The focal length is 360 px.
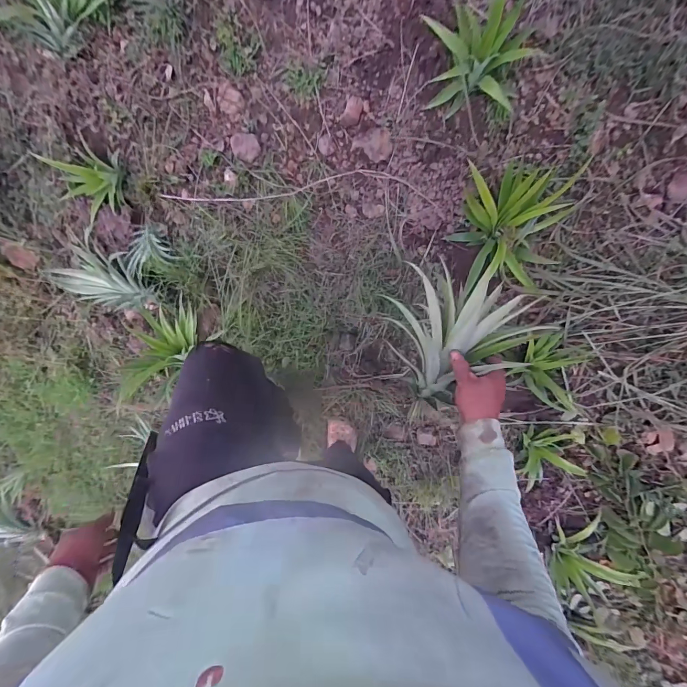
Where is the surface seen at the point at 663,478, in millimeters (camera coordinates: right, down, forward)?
(917, 385, 1018)

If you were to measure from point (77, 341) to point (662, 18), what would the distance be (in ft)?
6.43

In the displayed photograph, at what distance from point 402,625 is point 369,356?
0.99 m

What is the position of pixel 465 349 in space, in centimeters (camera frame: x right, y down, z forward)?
(19.9, 1.0, 57.8)

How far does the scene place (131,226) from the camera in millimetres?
1121

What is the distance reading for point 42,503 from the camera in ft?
5.63

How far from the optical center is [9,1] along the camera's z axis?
99.6 cm

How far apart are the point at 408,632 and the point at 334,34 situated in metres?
1.22

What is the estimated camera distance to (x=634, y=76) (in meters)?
0.82

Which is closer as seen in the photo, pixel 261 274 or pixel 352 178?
pixel 352 178

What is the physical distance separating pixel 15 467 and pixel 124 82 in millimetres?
1725

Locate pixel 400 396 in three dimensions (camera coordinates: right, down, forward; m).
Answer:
(0.192, 0.178, 1.188)

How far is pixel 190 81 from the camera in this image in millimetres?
1023

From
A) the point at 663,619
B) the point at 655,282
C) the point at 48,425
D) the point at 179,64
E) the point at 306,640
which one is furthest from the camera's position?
the point at 48,425

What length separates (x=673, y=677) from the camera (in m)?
1.23

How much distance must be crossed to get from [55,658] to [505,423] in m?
1.15

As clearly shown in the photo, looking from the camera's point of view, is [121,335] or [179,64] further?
[121,335]

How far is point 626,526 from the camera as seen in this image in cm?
108.5

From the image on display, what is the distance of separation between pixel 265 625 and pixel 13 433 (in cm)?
197.6

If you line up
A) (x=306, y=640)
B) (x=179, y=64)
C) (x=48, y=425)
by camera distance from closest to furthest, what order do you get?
(x=306, y=640)
(x=179, y=64)
(x=48, y=425)

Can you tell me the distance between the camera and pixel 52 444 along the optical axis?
1.56 meters

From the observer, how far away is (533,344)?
995 millimetres

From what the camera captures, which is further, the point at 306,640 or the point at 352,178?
the point at 352,178
